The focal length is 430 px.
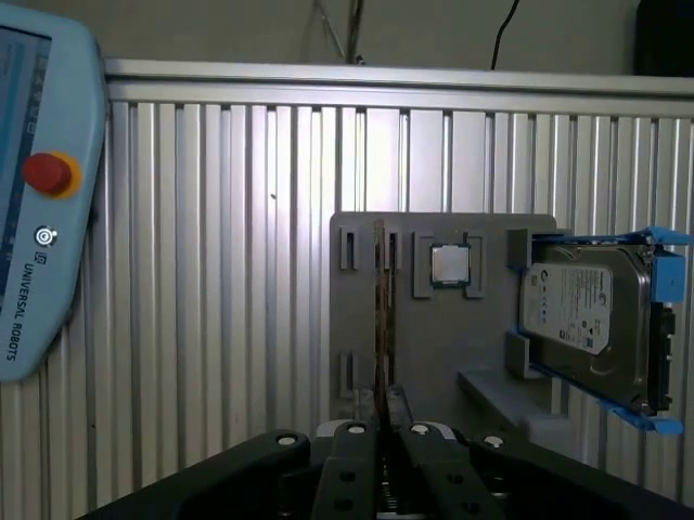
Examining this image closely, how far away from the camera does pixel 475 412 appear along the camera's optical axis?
0.386m

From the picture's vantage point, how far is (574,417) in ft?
1.313

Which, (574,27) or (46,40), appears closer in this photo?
(46,40)

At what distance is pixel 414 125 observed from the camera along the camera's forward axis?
1.243 ft

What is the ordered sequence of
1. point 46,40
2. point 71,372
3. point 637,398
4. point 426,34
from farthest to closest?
point 426,34, point 71,372, point 46,40, point 637,398

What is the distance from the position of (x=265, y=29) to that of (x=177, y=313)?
37.03 inches

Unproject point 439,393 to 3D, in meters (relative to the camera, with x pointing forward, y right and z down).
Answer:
(0.383, 0.082, 0.115)

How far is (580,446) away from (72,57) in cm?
55.5

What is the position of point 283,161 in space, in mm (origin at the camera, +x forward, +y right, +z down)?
(375, -56, -91)

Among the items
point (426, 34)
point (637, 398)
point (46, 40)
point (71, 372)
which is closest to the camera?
point (637, 398)

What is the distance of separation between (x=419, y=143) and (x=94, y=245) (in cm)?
29.8

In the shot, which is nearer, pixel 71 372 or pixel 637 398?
pixel 637 398

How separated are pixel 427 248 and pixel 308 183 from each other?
119 millimetres

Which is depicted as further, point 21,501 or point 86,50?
point 21,501

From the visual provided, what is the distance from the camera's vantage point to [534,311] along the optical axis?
352mm

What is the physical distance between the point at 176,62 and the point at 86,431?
13.15 inches

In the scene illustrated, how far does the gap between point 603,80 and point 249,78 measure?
1.033ft

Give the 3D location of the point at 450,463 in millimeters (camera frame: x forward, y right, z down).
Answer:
(92, 22, 43)

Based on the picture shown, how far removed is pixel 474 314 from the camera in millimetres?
381

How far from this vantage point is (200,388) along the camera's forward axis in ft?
1.250

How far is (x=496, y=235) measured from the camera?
1.241 ft

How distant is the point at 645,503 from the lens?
78 mm

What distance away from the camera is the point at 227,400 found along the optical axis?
38.3cm
